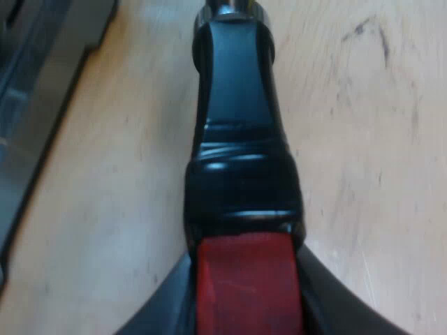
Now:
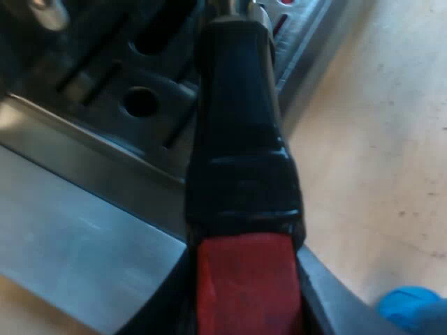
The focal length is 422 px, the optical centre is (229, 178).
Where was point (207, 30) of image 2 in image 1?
moved
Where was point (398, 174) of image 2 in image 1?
[152, 232]
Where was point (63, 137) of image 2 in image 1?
out of view
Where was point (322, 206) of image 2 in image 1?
[71, 298]
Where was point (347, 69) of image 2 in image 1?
[91, 123]
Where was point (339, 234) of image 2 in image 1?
[91, 324]
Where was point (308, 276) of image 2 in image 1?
on the gripper
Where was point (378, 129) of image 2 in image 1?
[129, 186]
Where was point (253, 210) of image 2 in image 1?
moved
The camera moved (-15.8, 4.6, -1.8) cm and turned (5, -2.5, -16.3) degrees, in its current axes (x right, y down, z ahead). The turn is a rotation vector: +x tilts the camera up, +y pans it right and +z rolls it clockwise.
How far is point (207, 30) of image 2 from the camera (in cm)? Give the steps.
In image 1: it moved, so can't triangulate
Depth by eye: about 12.2 cm
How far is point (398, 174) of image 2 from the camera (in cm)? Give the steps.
In image 1: (152, 232)
Lens distortion: small
With the camera's turn undone = (152, 232) rotated by (-5, 2.5, 16.3) degrees = (152, 247)
Disparity in x = 152 - 398 = -246 px
Pixels from centre = 152 - 229 = -77 px
Depth = (focal length * move right - pixels from centre * move ahead) / disparity = (422 * (-15.8) - (-77) * (-1.8)) / (-246) = (-6667.6 - 138.6) / (-246) = -6806.2 / (-246) = 27.7 cm
